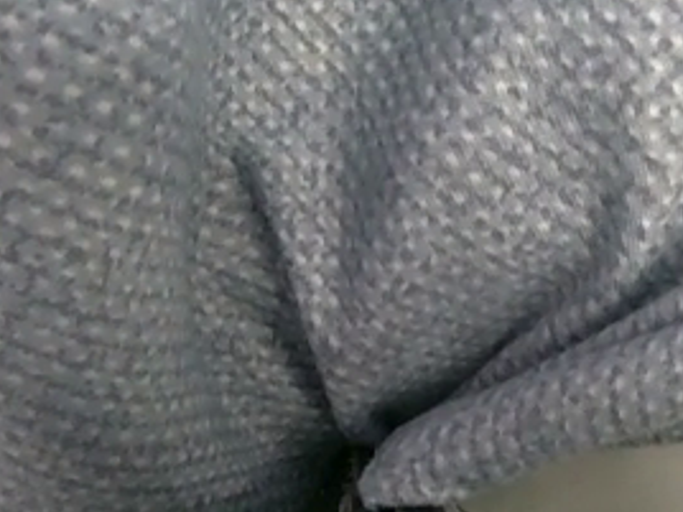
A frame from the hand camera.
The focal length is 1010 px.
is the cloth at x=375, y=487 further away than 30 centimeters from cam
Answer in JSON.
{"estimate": false}

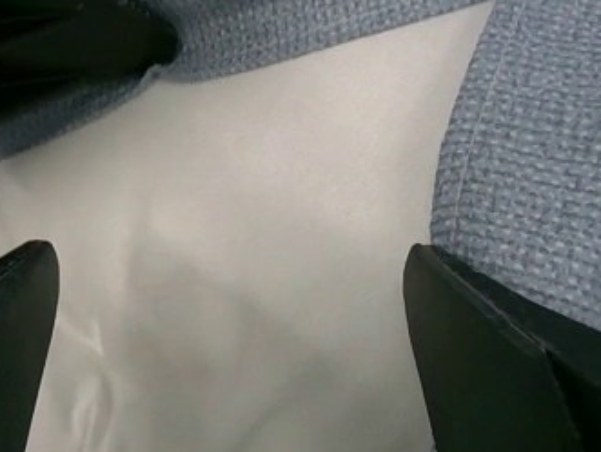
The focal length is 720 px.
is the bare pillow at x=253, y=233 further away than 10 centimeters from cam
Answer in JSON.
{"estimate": true}

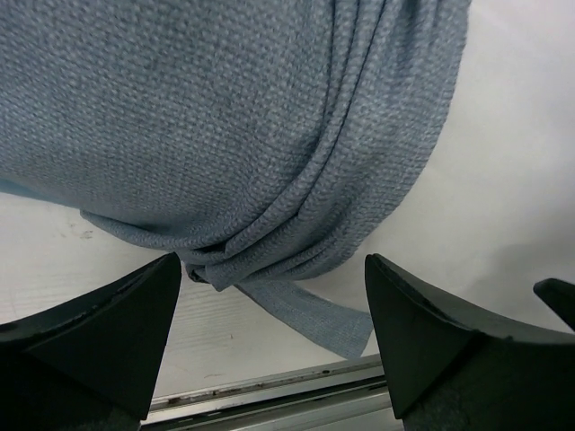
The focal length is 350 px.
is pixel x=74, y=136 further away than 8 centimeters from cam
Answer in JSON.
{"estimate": true}

